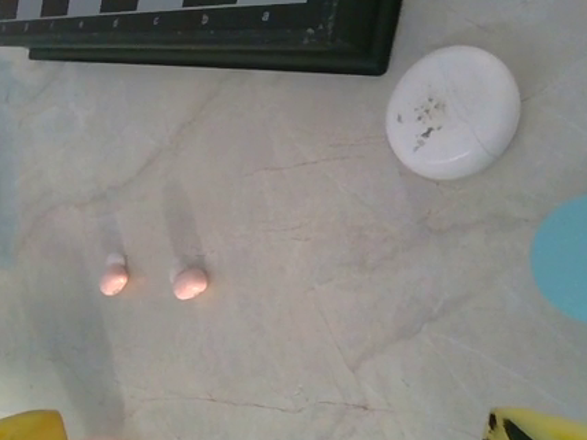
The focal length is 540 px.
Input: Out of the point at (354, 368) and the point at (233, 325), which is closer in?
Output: the point at (354, 368)
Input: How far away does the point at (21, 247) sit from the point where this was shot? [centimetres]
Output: roughly 44.8 cm
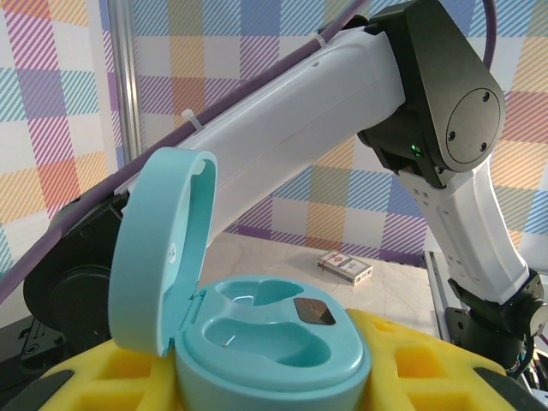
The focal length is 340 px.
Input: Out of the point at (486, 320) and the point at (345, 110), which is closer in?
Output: the point at (345, 110)
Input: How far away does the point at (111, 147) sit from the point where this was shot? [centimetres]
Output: roughly 83.0 cm
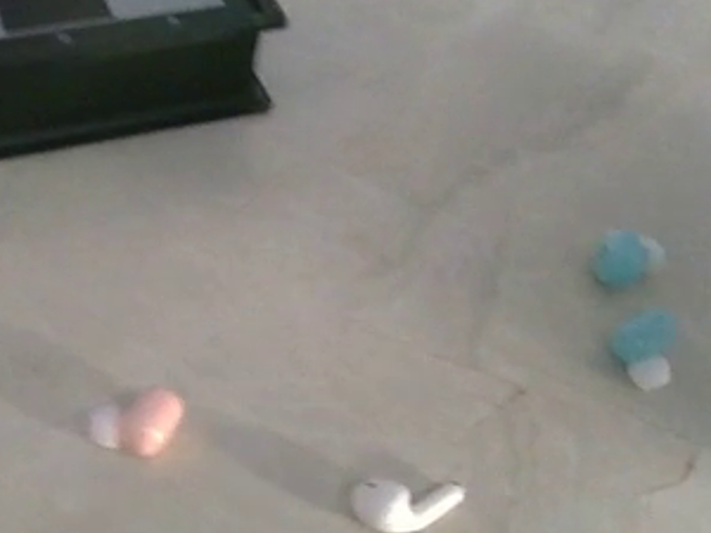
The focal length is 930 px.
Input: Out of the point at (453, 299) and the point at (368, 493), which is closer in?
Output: the point at (368, 493)
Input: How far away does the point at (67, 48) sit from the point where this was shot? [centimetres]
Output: roughly 30.9 cm
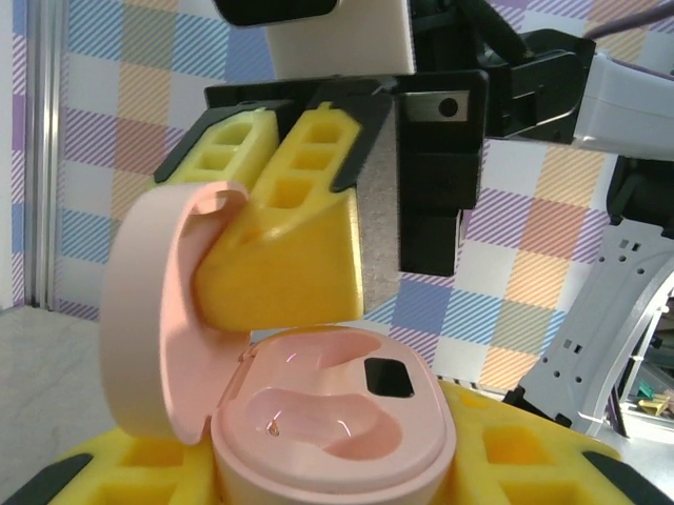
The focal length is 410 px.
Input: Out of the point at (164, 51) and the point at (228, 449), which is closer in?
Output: the point at (228, 449)
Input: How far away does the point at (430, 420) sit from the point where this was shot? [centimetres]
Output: roughly 7.0 cm
